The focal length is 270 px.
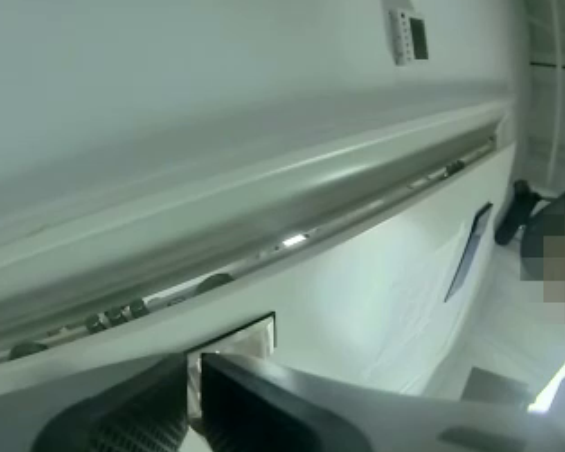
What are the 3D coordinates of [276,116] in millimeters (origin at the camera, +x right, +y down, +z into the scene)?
(-3, -118, 282)

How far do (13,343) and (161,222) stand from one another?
19.9cm

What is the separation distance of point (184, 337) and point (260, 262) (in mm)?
119

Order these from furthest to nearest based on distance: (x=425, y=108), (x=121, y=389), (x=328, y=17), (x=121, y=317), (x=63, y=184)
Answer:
(x=425, y=108), (x=328, y=17), (x=121, y=317), (x=63, y=184), (x=121, y=389)

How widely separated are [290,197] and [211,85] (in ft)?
0.485

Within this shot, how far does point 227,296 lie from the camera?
28.2cm

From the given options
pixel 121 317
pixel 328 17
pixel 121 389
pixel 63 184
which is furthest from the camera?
pixel 328 17

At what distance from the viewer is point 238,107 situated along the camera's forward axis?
0.836ft

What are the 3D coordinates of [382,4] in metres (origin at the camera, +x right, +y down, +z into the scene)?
(0.165, -0.315, 0.336)

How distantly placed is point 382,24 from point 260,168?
0.299m

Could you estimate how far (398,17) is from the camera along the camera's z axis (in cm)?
36.4

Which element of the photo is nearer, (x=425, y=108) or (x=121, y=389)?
(x=121, y=389)

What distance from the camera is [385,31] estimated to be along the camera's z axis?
1.160ft

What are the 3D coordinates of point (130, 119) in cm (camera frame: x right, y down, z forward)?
(-12.7, -9.3, 19.7)

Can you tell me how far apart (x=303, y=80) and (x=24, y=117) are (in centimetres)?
28.3

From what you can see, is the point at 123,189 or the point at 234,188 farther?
the point at 234,188

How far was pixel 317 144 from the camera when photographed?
0.315m

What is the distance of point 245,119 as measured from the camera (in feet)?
0.863

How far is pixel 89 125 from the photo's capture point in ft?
0.581

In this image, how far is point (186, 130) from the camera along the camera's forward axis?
23.0 centimetres

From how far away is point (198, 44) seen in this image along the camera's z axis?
8.28 inches

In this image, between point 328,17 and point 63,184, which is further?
point 328,17

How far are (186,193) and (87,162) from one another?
0.307ft
